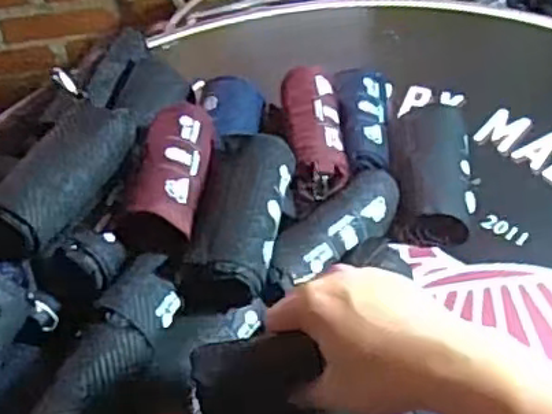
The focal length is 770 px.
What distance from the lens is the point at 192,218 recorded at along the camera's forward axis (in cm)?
62.0

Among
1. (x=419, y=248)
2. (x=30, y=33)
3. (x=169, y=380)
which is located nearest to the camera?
(x=169, y=380)

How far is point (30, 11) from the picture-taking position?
148.2cm

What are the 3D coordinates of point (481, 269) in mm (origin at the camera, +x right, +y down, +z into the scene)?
(188, 57, 700)

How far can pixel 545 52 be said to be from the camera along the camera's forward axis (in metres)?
0.93

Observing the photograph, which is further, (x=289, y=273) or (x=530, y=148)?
(x=530, y=148)

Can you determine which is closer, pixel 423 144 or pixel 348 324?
pixel 348 324

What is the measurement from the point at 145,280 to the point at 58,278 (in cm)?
7.2

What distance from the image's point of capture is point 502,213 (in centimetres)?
74.5

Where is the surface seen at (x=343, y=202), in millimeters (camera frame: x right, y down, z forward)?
(61, -4, 703)

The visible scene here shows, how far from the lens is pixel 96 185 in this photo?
0.63 metres

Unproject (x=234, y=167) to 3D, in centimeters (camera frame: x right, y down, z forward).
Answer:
(-3.5, -3.3, 65.9)

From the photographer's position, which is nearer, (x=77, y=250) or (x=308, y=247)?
(x=77, y=250)

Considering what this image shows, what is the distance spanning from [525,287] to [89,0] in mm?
1095

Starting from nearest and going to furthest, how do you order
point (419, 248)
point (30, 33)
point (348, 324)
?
point (348, 324), point (419, 248), point (30, 33)

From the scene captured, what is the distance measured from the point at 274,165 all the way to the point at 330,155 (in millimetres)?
60

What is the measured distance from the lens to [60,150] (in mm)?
625

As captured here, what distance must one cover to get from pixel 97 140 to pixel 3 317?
0.16 metres

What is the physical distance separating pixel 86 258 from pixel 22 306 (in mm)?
58

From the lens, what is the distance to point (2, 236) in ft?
2.02

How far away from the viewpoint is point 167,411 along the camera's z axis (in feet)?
1.82

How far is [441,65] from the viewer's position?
942mm

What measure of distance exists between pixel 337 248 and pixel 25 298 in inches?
10.15
